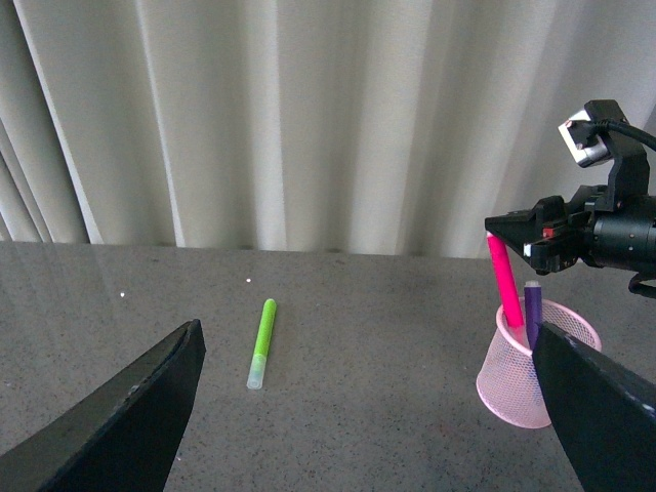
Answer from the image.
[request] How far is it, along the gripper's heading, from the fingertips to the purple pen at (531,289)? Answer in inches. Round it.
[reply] 10 inches
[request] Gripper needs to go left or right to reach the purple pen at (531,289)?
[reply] right
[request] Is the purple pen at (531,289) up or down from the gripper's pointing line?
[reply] down
